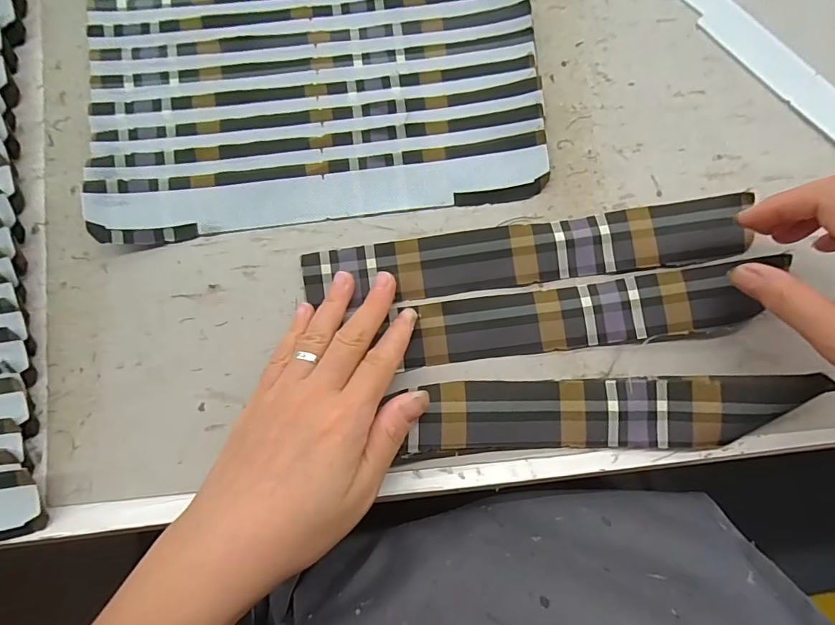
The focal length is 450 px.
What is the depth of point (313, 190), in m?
0.253
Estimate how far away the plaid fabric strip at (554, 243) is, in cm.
26.6
